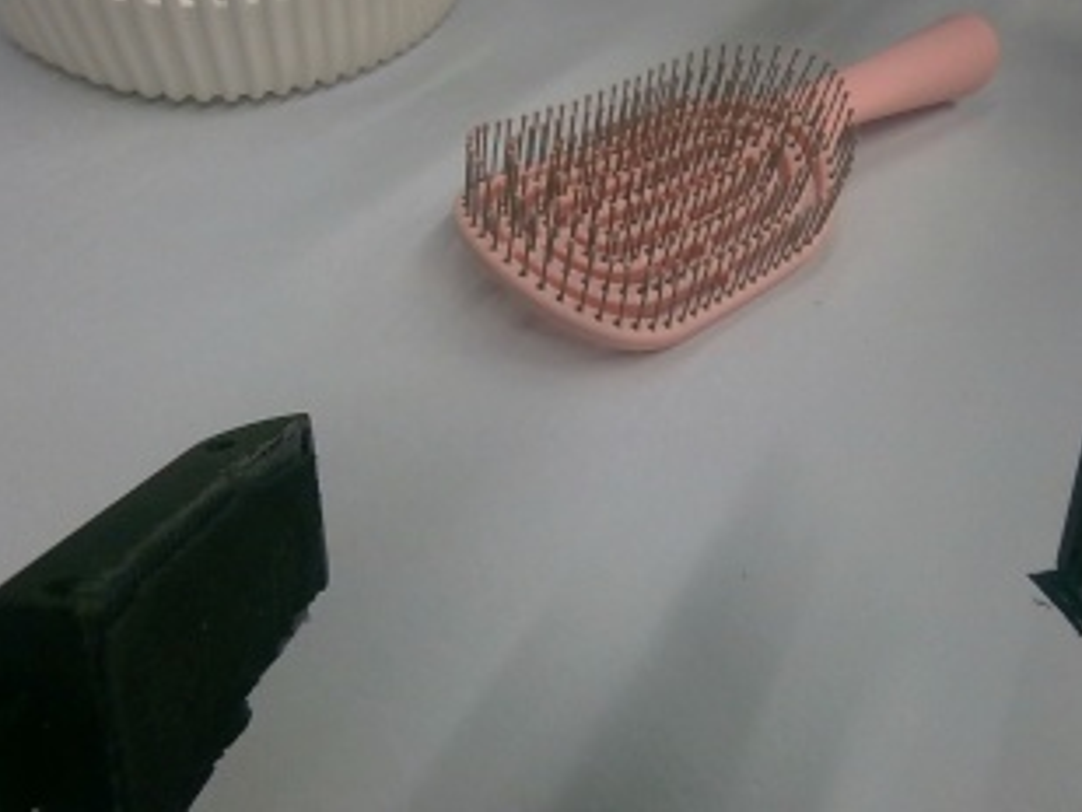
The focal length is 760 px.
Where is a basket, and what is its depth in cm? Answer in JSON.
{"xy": [162, 33], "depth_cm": 19.8}
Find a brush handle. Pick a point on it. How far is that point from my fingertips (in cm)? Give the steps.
Where the fingertips would meet: at (688, 442), depth ≈ 11.4 cm
Brush handle: at (936, 68), depth ≈ 26.6 cm
Forward = object depth - fingertip depth = 26.6 - 11.4 = 15.2 cm
Right of the fingertips ≈ 10.0 cm
Down from the fingertips ≈ -12.2 cm
Distance = √(forward² + right² + down²) = √(15.2² + 10.0² + (-12.2)²) = 21.9 cm
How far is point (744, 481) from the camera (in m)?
0.178
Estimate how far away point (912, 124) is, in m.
0.286
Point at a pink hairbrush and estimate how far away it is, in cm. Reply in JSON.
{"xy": [646, 204], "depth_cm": 21.3}
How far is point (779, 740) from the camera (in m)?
0.144
